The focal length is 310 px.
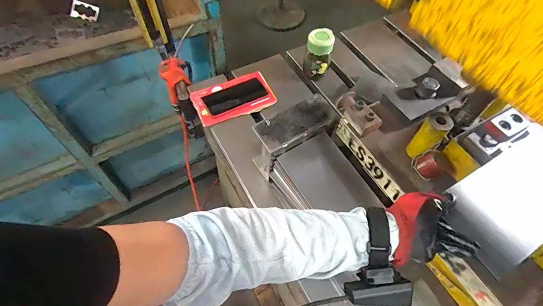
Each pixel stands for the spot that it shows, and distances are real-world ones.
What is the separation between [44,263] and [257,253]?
0.18 meters

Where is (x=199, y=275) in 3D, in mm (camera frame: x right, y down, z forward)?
(-68, 116, 297)

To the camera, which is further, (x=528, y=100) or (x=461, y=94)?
(x=461, y=94)

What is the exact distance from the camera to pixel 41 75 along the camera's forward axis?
0.89 metres

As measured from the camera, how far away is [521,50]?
175 mm

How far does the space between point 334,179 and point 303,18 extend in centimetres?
244.6

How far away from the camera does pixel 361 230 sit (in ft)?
1.17

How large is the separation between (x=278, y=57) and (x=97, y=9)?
1427mm

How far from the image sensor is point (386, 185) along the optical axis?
0.57 meters

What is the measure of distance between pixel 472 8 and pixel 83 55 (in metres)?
0.99

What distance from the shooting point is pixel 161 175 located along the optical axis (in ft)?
5.27

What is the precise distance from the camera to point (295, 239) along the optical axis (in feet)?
1.10

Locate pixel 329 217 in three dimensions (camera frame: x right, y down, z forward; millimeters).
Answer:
(68, 74, 356)

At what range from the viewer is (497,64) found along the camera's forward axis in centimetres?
19.1

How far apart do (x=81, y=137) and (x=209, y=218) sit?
42.31 inches

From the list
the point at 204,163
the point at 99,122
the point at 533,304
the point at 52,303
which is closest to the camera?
the point at 52,303

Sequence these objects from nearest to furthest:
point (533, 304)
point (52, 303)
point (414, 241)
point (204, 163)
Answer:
point (52, 303)
point (414, 241)
point (533, 304)
point (204, 163)

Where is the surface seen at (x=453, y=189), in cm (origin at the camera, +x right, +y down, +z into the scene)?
(26.8, 5.3, 44.6)

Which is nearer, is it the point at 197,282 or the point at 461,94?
the point at 197,282

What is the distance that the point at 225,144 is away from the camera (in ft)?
3.31

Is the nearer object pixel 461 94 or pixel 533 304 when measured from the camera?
pixel 533 304

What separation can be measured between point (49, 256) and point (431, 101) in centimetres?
65.2

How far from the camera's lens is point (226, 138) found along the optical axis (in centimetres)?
100.9
